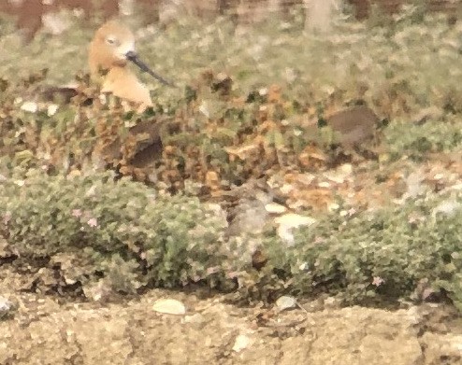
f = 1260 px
the shorebird at pixel [117, 64] to the small rock at pixel [169, 306] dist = 0.51 metres
farther from viewpoint the small rock at pixel [169, 306] vs the shorebird at pixel [117, 64] = the shorebird
real length of the small rock at pixel [169, 306] = 0.04 metres
